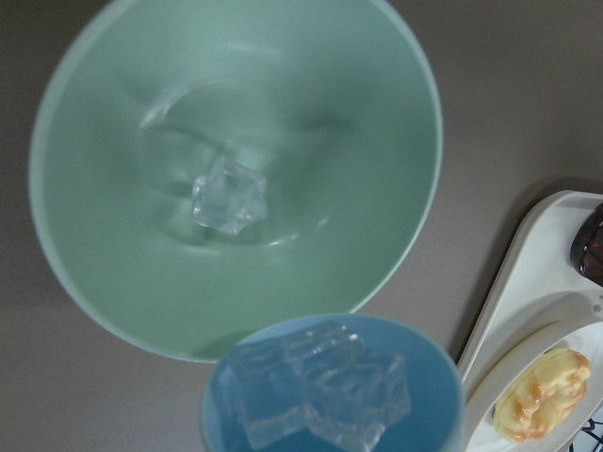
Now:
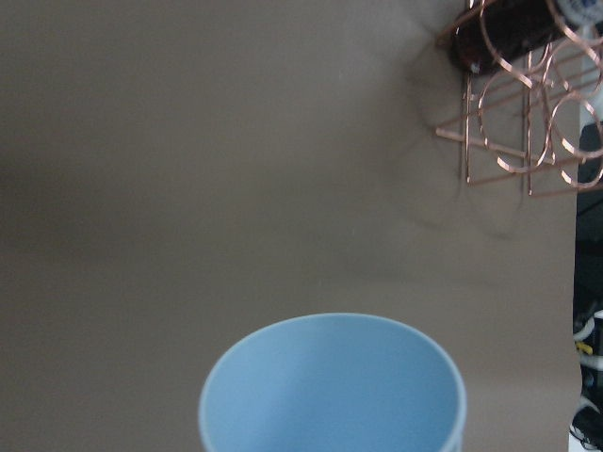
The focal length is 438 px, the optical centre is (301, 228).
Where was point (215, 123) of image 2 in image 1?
out of view
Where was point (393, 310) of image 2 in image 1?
out of view
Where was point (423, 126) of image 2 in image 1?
out of view
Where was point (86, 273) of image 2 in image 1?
out of view
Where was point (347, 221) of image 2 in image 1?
out of view
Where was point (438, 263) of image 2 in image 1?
out of view
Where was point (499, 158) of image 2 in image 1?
out of view
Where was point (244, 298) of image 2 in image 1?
out of view
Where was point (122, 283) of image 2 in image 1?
out of view
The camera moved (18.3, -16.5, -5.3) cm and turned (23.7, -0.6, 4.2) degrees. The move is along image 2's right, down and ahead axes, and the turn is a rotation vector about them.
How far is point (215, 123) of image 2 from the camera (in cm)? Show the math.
Same point in image 1: out of view, so can't triangulate
Depth ~ 30.7 cm
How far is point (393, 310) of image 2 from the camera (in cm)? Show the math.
Same point in image 1: out of view, so can't triangulate
Depth ~ 38.4 cm
